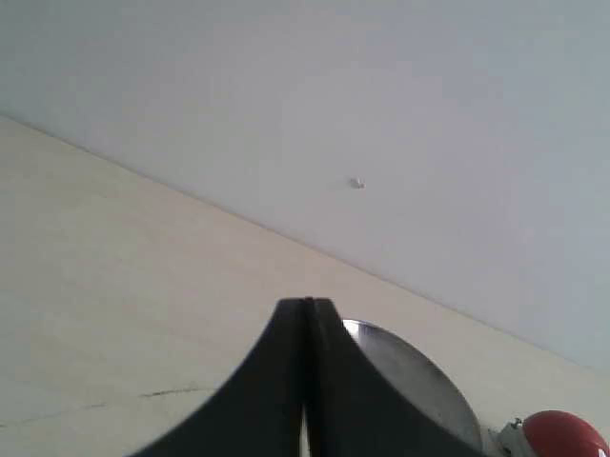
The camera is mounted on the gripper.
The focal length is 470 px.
point column 597, row 200 z distance from camera:
682 millimeters
greater camera distance (point column 437, row 78, point column 181, row 302):
point column 437, row 78
point column 175, row 161 observed depth:
659 millimeters
